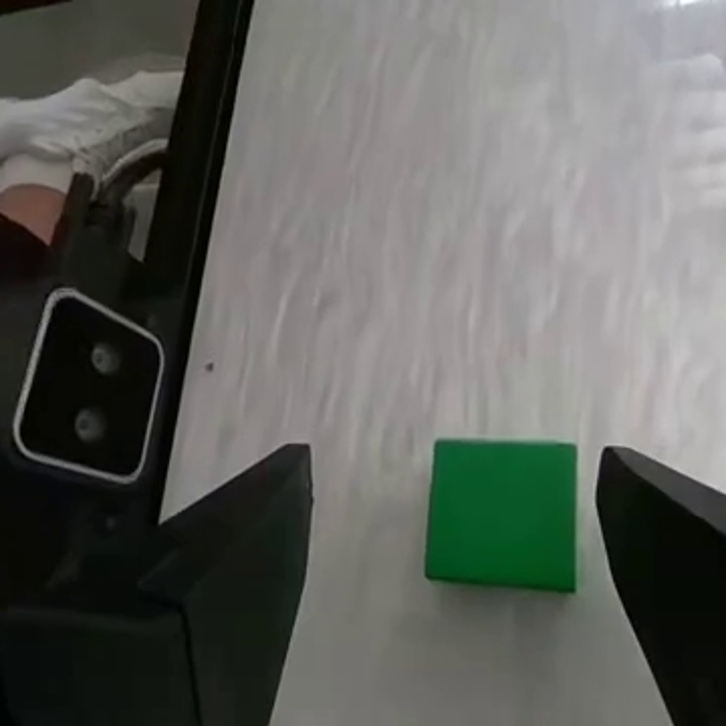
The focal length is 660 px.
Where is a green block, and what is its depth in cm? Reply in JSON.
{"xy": [503, 513], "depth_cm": 13.5}
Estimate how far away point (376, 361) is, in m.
0.187
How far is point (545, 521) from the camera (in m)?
0.133
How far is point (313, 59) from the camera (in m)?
0.232
